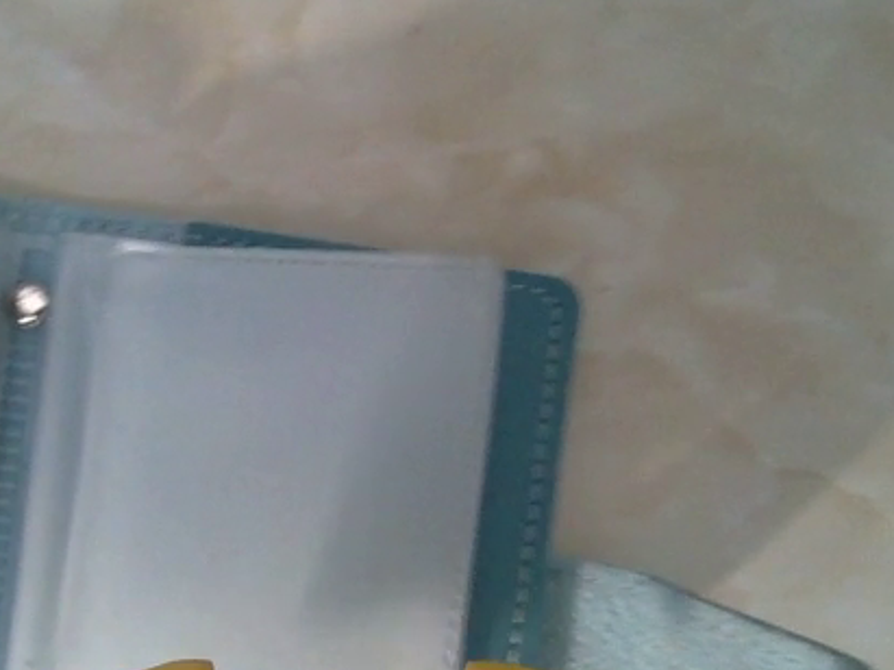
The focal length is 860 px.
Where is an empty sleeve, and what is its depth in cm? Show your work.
Position in the image: (272, 484)
Endpoints: (26, 541), (467, 591)
Size in pixels = sqrt((467 - 26)^2 + (591 - 541)^2) = 444 px
Real size: about 6.2 cm
Depth = focal length * real size / size in pixels = 860 * 6.2 / 444 = 12.0 cm
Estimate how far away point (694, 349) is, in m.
0.133
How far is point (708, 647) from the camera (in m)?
0.132
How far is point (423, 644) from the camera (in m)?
0.123
